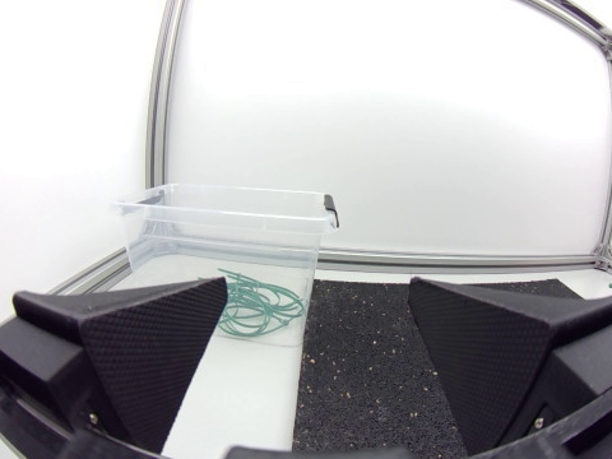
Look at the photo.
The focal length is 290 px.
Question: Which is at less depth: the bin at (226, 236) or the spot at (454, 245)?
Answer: The bin at (226, 236)

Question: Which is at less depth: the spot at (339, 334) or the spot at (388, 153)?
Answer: The spot at (339, 334)

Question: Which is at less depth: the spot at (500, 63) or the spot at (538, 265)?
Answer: The spot at (500, 63)

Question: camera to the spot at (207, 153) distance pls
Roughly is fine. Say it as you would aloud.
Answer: Sixty-one centimetres

